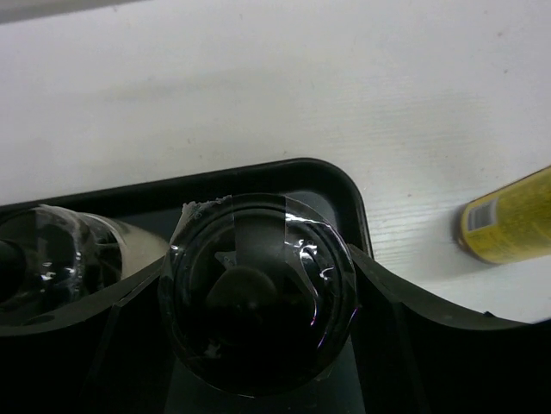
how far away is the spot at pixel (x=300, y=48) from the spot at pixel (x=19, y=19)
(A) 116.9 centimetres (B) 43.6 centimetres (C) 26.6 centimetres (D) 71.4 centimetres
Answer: (C) 26.6 centimetres
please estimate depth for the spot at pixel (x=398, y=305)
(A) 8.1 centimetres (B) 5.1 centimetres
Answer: (A) 8.1 centimetres
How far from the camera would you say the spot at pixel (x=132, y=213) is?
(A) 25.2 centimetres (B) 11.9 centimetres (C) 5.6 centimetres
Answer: (A) 25.2 centimetres
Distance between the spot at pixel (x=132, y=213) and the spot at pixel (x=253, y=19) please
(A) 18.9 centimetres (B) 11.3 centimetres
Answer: (A) 18.9 centimetres
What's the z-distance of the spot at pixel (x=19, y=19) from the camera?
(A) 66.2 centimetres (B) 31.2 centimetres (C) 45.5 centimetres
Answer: (B) 31.2 centimetres
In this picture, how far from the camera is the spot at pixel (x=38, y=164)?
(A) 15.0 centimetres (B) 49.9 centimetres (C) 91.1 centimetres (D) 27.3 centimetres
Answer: (D) 27.3 centimetres
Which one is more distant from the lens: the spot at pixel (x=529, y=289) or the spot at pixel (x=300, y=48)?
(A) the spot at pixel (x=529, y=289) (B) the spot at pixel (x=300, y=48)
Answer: (B) the spot at pixel (x=300, y=48)
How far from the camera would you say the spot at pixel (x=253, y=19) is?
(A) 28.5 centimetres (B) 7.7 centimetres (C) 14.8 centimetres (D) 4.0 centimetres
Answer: (A) 28.5 centimetres
